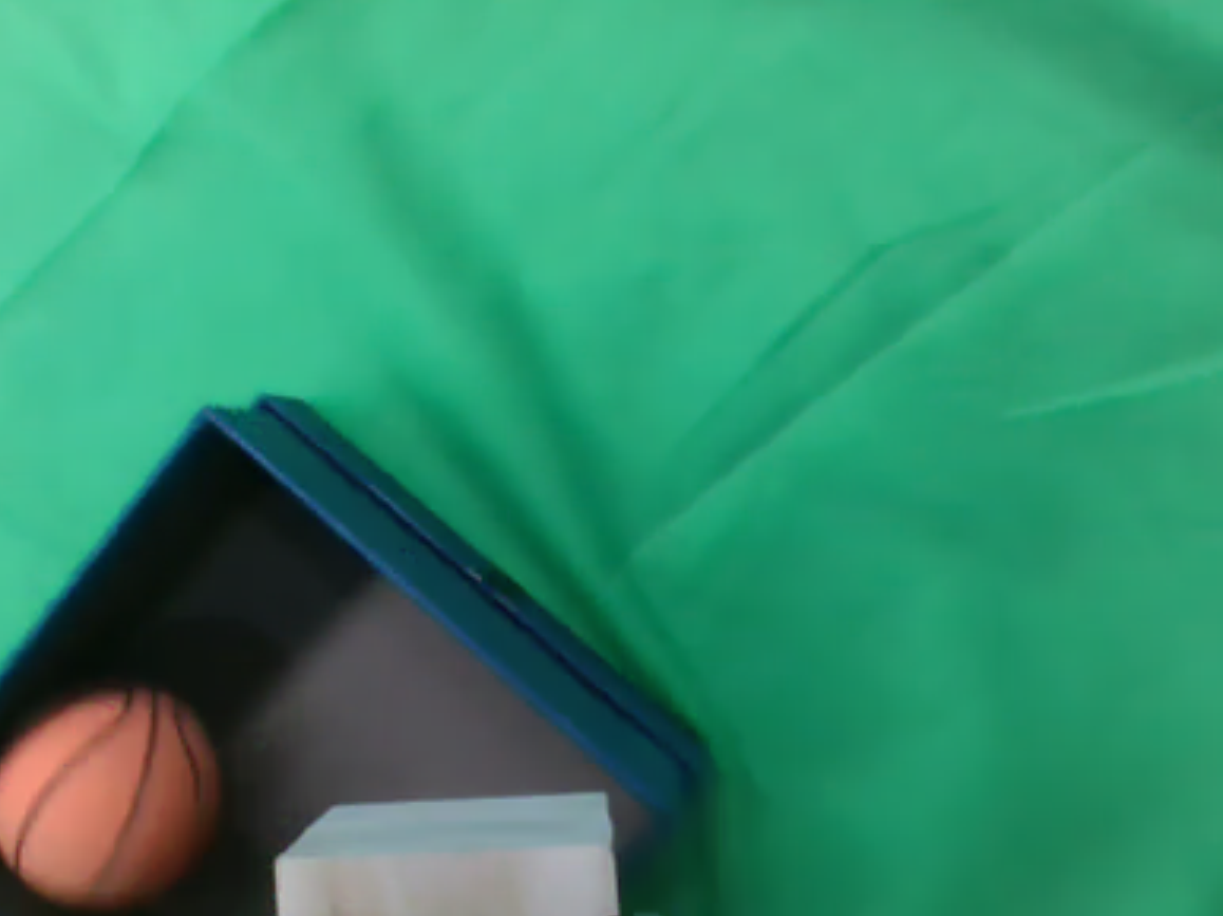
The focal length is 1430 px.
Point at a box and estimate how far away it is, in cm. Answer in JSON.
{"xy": [274, 594], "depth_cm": 41.2}
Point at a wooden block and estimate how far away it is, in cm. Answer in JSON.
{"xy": [451, 892], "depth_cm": 17.0}
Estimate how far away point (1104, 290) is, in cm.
36.9
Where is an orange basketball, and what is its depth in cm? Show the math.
Location: (106, 778)
Opposite edges: (2, 855), (211, 750)
Span in the image = √((211 - 2)² + (855 - 750)²) = 234 px
Actual span ≈ 5.9 cm
Distance from the camera = focal length × actual span / span in the image = 1430 × 5.9 / 234 = 36.1 cm
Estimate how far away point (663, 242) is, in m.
0.39
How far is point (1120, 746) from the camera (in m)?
0.38
